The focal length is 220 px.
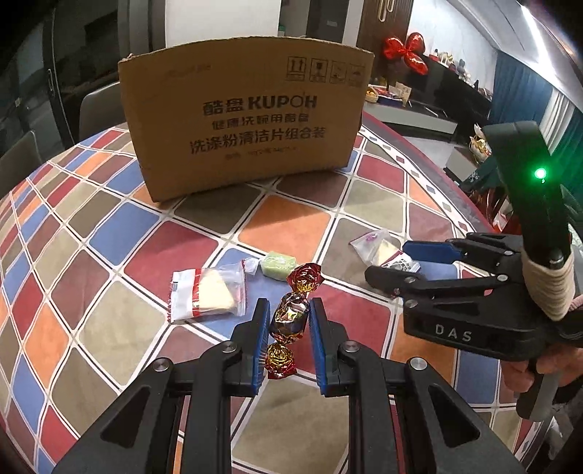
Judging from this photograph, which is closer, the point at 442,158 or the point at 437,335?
the point at 437,335

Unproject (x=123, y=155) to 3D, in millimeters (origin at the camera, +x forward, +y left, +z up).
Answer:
(269, 270, 152)

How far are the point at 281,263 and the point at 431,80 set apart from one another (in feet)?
10.898

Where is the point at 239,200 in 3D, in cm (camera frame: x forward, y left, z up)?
(21.7, 4.9, 4.7)

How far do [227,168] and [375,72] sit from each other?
2.598m

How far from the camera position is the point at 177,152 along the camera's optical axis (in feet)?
0.546

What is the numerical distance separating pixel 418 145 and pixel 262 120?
2.737 meters

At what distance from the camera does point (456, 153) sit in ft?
4.393

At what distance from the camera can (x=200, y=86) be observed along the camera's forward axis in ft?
0.425

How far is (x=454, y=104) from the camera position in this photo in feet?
7.060

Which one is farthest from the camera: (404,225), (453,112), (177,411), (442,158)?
(453,112)

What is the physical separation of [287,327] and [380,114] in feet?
7.953

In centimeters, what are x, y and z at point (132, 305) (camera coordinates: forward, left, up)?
(14.1, 12.3, -4.5)

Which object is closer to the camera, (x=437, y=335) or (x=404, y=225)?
(x=437, y=335)

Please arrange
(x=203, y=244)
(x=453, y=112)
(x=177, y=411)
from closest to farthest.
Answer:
(x=177, y=411) → (x=203, y=244) → (x=453, y=112)

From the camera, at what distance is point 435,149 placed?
2196 millimetres

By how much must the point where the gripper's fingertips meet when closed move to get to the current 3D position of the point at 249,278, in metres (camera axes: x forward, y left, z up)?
(0.037, 0.029, 0.012)

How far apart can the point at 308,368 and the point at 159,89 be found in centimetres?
22.8

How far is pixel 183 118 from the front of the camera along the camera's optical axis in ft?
0.476

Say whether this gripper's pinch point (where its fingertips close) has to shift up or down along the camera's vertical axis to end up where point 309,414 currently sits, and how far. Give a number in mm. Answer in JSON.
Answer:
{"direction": "down", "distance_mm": 70}

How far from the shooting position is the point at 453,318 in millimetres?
77

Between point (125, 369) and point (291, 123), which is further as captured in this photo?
point (291, 123)

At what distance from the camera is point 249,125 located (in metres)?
0.174

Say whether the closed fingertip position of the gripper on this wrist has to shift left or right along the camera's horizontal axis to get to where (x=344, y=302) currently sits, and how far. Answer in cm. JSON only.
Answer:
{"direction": "right", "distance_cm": 4.2}

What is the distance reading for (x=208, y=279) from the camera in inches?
6.07

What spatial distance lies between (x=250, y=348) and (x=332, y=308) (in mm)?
94

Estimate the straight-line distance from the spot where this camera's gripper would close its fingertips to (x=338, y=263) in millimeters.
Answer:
70
